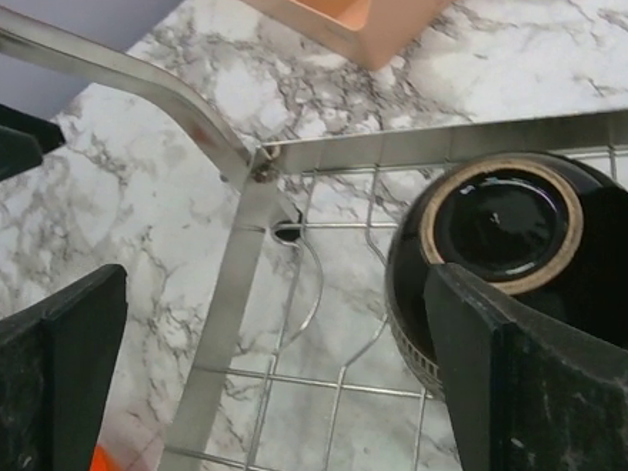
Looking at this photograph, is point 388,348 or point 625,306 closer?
point 625,306

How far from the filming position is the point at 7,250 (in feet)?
1.624

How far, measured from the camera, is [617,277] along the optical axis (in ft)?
0.553

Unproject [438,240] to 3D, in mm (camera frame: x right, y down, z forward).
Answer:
(43, 2, 197)

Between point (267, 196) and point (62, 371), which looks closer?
point (62, 371)

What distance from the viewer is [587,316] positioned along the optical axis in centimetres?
16.6

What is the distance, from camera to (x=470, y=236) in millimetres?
192

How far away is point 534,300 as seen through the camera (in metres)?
0.171

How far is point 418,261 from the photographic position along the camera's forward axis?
0.655ft

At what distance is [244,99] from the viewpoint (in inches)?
18.28

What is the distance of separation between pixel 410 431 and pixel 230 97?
31.1 centimetres

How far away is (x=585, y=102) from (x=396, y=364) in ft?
0.626

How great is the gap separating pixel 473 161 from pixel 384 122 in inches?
7.50

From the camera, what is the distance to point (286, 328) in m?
0.338

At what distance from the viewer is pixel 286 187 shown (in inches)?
15.52

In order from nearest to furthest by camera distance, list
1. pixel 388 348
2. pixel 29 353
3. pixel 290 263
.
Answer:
pixel 29 353, pixel 388 348, pixel 290 263

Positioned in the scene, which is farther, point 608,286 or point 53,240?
point 53,240

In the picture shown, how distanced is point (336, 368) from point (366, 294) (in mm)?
45

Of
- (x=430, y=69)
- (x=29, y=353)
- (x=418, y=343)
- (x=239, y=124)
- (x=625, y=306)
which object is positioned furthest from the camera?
(x=239, y=124)

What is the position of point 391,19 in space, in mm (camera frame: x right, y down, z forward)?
(55, -154, 392)

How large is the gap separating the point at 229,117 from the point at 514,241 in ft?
1.064

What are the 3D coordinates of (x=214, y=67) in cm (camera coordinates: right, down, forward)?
(-9.1, -15.4, 50.6)

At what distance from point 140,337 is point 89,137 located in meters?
0.245
